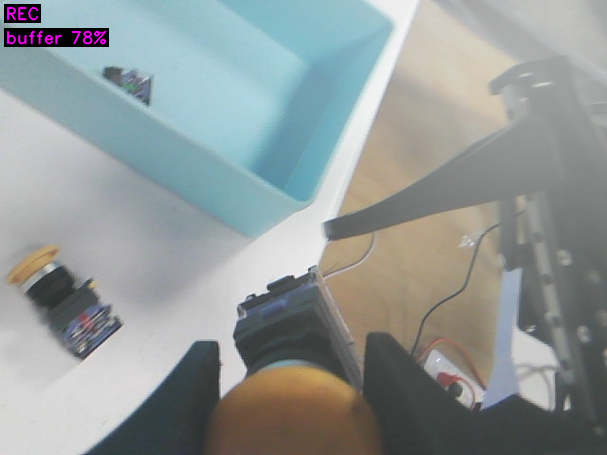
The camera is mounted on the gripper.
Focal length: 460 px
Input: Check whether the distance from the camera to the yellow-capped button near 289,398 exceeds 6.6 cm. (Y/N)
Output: Y.
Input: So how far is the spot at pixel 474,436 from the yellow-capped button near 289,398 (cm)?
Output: 3.4 cm.
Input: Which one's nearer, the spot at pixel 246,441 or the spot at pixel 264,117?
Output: The spot at pixel 246,441.
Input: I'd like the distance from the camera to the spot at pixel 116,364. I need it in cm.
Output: 33.4 cm.
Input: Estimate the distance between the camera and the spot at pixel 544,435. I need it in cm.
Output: 16.3 cm.
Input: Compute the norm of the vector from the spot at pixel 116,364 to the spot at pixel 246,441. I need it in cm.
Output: 28.8 cm.
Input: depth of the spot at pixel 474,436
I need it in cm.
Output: 7.0 cm.
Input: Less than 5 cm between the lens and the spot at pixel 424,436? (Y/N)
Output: N.
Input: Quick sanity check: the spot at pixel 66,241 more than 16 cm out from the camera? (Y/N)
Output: Y.
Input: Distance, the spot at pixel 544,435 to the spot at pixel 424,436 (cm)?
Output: 12.0 cm.
